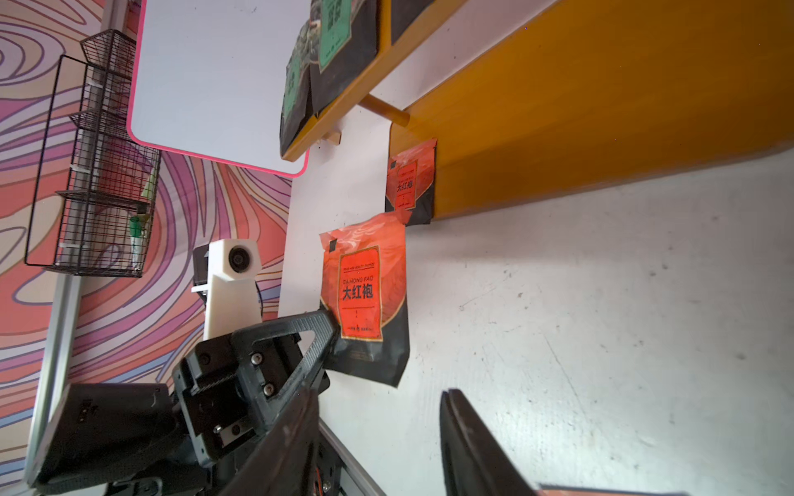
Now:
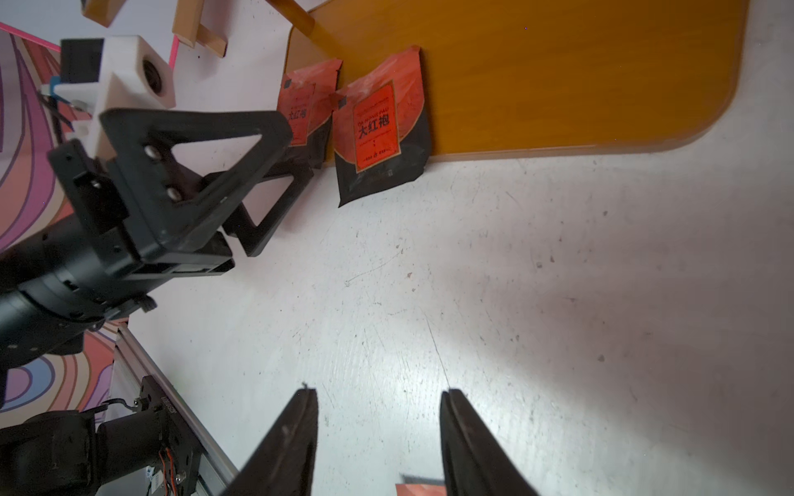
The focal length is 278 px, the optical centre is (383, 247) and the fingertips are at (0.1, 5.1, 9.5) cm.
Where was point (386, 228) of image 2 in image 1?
[492, 257]
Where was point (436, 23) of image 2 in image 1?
[515, 97]
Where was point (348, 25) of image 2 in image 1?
[438, 112]
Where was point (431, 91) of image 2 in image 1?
[518, 147]
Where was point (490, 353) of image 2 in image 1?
[614, 360]
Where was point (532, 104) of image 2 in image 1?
[617, 141]
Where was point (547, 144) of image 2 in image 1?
[639, 169]
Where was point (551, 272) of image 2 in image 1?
[667, 278]
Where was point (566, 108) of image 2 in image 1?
[653, 138]
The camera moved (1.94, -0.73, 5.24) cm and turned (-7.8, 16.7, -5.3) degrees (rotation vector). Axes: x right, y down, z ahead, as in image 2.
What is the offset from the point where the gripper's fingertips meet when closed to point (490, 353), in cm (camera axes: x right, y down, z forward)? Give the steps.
Same point in image 1: (614, 360)
Lens distortion: small
Corrected for the turn = (614, 360) rotated by (7.8, -16.7, 5.3) degrees = (488, 317)
Parallax in y = 317 - 353 = -36 px
Pixels from centre = 317 - 247 = 70 px
Depth = (focal length * move down - pixels from centre * move ahead) / parallax = (278 * (-0.73) - 70 * 5.24) / (-36) = (-202.94 - 366.8) / (-36) = -569.74 / (-36) = 15.8 cm
Right of the camera ~ 6.1 cm
Down from the camera ~ 5.6 cm
Offset = (right, down, depth) - fingertips = (6.1, 5.6, 15.8) - (0.1, 5.1, 9.5) = (6.0, 0.5, 6.3) cm
Between the fingers? no
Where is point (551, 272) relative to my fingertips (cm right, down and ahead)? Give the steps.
Same point in image 1: (667, 278)
Lens distortion: small
Corrected for the turn = (667, 278) rotated by (7.8, -16.7, 5.3) degrees = (533, 255)
Parallax in x = 533 - 551 = -18 px
Pixels from centre = 533 - 383 = 150 px
Depth = (focal length * move right - pixels from centre * move ahead) / parallax = (278 * 1.94 - 150 * 5.24) / (-18) = (539.32 - 786) / (-18) = -246.68 / (-18) = 13.7 cm
Right of the camera = (x - centre x) * depth / focal length = (551 - 383) * 13.7 / 278 = 8.3 cm
Down from the camera = (y - centre y) * depth / focal length = (272 - 247) * 13.7 / 278 = 1.2 cm
Offset = (right, down, depth) - fingertips = (8.3, 1.2, 13.7) - (0.1, 5.1, 9.5) = (8.2, -3.9, 4.2) cm
Between the fingers? no
